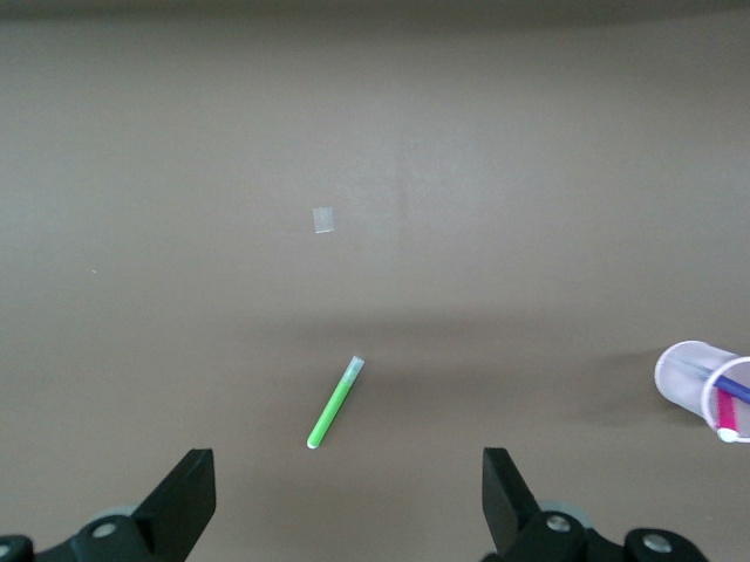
Does the end effector need a leftward or rightward shift to align with the light green pen? -> left
Tell me whether the jaws would still fall short of the light green pen once pushed 0.3 metres along their axis. -> yes
